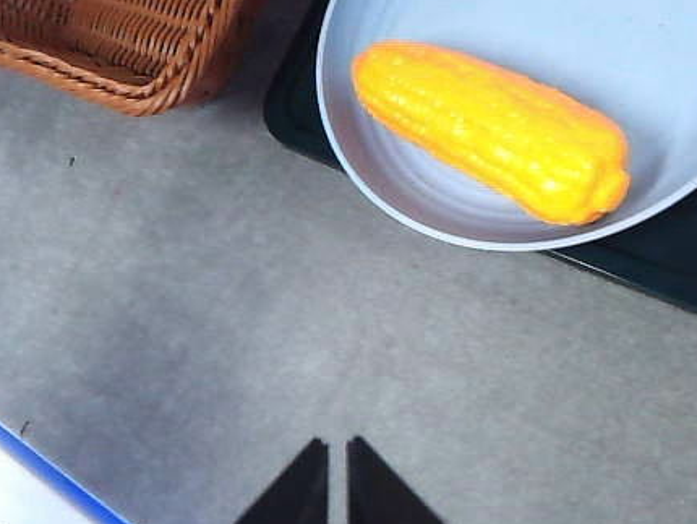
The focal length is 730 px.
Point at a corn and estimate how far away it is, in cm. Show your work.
Location: (513, 132)
Endpoints: (466, 173), (518, 73)
Size in pixels = √((518 - 466)² + (173 - 73)²) = 113 px
Real size ≈ 4.5 cm
Depth = focal length × real size / size in pixels = 730 × 4.5 / 113 = 29.1 cm
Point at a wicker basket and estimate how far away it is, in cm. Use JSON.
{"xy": [120, 0], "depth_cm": 44.9}
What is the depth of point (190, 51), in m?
0.348
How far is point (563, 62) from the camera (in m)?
0.330
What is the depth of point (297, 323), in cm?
35.6
